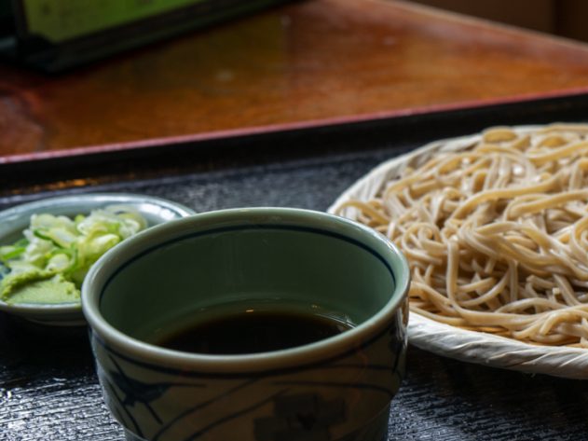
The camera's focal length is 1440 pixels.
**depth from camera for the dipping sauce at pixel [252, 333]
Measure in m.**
Approximately 0.414 metres

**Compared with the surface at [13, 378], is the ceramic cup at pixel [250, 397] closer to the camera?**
Yes

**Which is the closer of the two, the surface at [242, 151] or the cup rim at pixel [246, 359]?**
The cup rim at pixel [246, 359]

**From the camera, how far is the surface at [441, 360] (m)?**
Approximately 0.475 metres

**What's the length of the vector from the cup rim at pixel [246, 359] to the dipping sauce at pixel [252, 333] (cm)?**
Approximately 5.8 centimetres

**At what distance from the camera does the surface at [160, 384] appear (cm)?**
Approximately 36.2 centimetres

